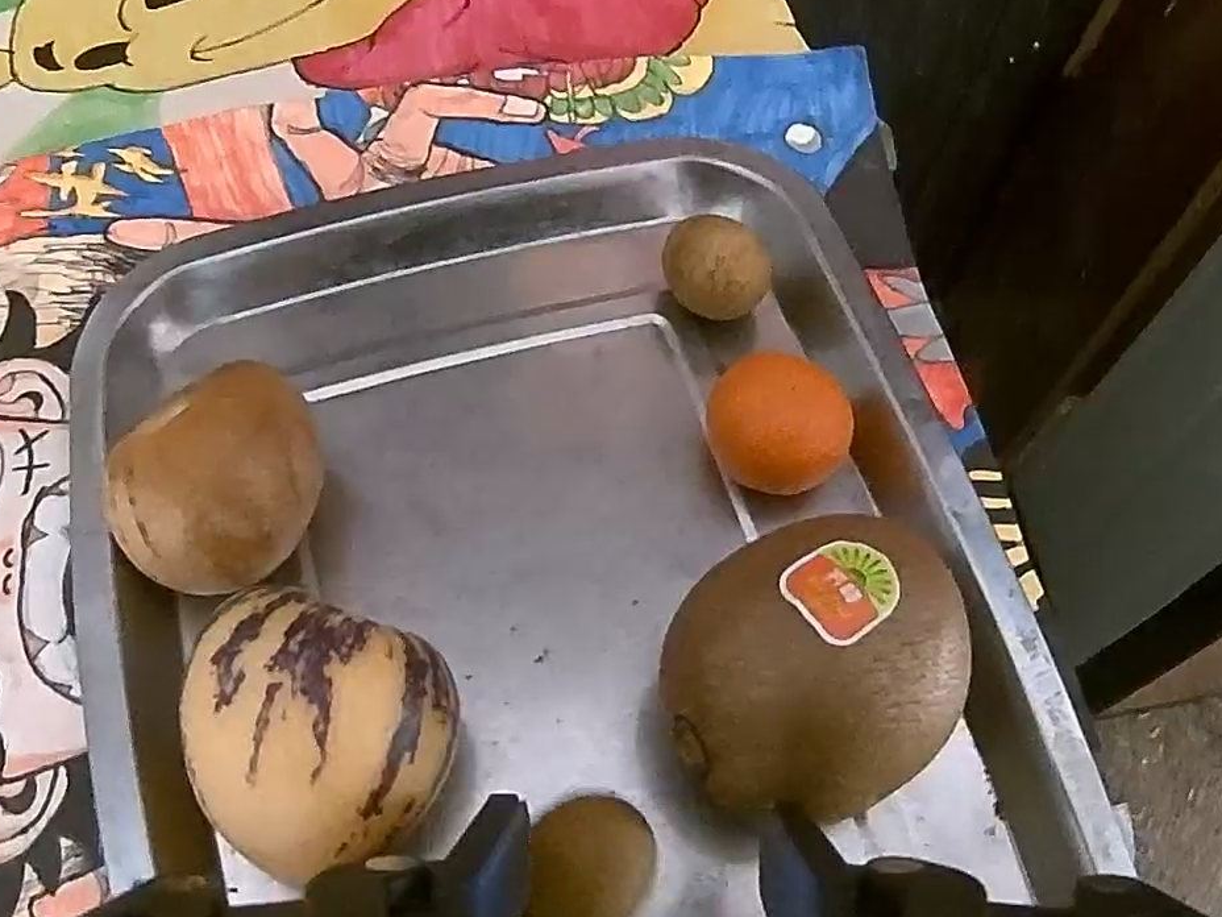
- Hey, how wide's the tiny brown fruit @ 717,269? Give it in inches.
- ~1 in.
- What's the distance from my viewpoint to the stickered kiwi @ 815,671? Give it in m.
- ~0.17 m.
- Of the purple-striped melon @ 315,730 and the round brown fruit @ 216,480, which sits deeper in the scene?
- The round brown fruit.
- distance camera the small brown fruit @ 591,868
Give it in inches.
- ~7 in.
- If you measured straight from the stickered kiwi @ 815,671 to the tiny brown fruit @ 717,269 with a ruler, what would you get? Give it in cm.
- ~12 cm.
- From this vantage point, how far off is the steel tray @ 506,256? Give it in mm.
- ~252 mm.
